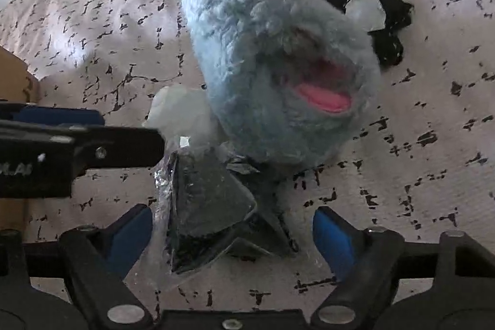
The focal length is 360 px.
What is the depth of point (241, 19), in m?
0.140
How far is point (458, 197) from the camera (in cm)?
14.4
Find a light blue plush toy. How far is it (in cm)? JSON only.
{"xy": [290, 69], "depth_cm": 14.5}
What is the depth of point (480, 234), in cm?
13.2
